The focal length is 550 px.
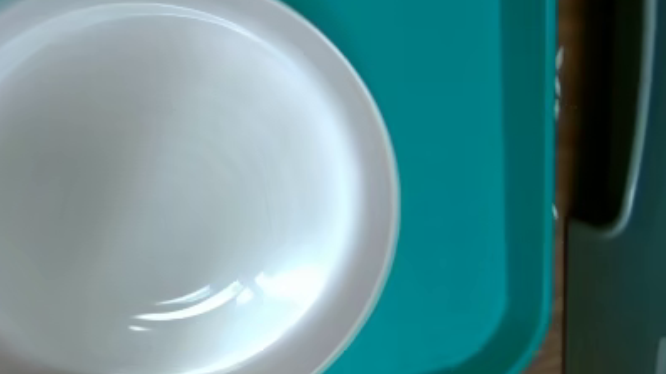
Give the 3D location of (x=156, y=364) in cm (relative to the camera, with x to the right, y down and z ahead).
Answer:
(-8.0, 8.1, 23.5)

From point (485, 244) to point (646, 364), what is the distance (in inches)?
3.38

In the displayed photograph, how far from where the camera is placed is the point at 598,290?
0.273 meters

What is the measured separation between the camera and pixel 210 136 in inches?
8.37

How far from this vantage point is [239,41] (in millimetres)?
204

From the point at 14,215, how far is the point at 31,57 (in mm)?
61

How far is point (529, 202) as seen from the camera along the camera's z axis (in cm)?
26.3

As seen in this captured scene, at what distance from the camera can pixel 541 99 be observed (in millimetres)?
245

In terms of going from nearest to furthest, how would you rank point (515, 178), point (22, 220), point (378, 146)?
point (22, 220)
point (378, 146)
point (515, 178)

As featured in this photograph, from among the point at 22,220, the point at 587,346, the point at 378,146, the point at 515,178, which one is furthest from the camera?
the point at 587,346

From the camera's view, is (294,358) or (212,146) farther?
(294,358)

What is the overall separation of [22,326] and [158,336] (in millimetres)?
57

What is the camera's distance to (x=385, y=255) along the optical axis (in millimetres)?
249

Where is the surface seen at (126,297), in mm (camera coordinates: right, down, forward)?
(-88, 47, 222)

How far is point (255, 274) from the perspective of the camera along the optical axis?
239 mm

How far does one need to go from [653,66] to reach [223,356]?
0.210 meters

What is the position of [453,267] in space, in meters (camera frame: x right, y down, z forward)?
(0.057, 0.039, 0.270)

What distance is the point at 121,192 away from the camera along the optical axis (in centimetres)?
20.8

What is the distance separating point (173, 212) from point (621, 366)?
0.220m

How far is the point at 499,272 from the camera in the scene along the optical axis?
0.913ft

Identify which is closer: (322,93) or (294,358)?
(322,93)

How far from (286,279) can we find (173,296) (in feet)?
0.165

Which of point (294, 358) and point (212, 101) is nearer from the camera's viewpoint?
point (212, 101)
